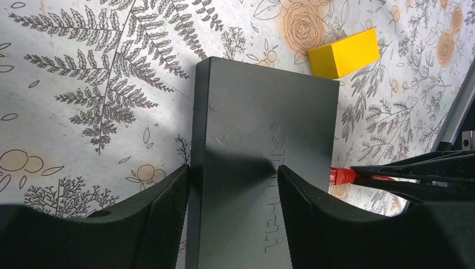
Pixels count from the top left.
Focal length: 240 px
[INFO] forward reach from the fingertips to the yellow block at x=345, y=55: 7.4 cm
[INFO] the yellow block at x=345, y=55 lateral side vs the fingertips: right
